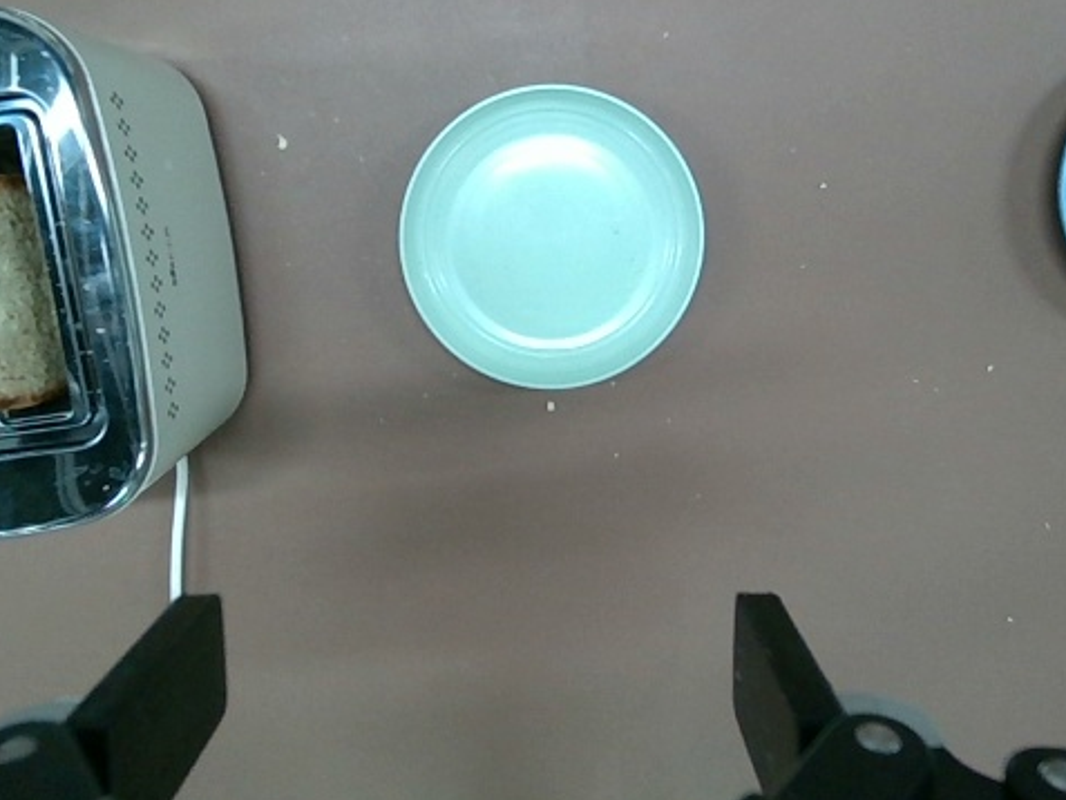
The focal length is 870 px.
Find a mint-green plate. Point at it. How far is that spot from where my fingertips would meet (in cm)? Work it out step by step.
Where the fingertips would meet: pixel (482, 612), depth ≈ 16.4 cm
Mint-green plate: pixel (553, 217), depth ≈ 58.1 cm
Ahead = object depth - fingertip depth = 58.1 - 16.4 = 41.7 cm
Right of the fingertips ≈ 2.1 cm
Down from the fingertips ≈ -10.7 cm
Total distance = √(ahead² + right² + down²) = √(41.7² + 2.1² + (-10.7)²) = 43.1 cm
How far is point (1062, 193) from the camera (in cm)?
57.8
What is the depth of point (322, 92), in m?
0.57
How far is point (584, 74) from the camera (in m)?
0.58
